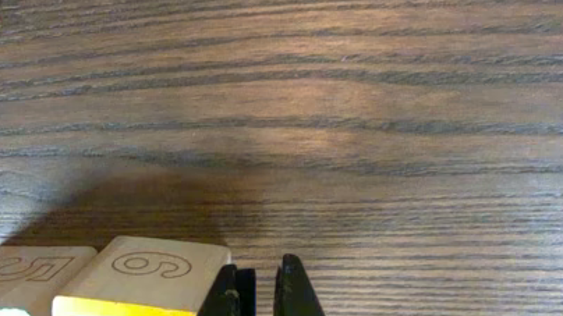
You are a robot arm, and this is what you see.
Input: how far is point 106,216 from point 259,315 in real life
Give it in m.
Output: 0.047
Input: What's the 3D distance point 275,171 to point 374,270? Give it in m.
Output: 0.034
Input: depth of point 372,102
Give it in m.
Output: 0.105
